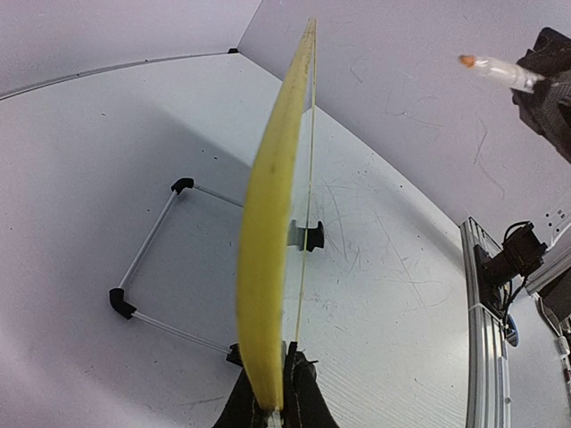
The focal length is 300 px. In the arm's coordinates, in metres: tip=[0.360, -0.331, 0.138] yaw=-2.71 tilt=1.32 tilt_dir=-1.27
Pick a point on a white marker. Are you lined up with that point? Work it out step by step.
White marker: at (514, 76)
Spot straight below the gripper: (189, 412)
Offset right in the picture ≈ 0.042 m
Offset up in the picture ≈ 0.061 m
Picture right, in the arm's axes = (cos(yaw), sin(yaw)) = (cos(-2.71), sin(-2.71)) = (-0.908, -0.418)
Picture up, in the arm's axes = (-sin(yaw), cos(yaw)) = (0.418, -0.908)
Move = offset right × picture right + offset up × picture up = 0.042 × (-0.908, -0.418) + 0.061 × (0.418, -0.908) = (-0.013, -0.073) m
Goal = tip + move = (0.360, -0.331) + (-0.013, -0.073) = (0.347, -0.404) m
Length of the move = √((-0.013)² + (-0.073)²) = 0.074 m
Lined up (within 0.02 m)? 0.074 ≥ 0.02, so no
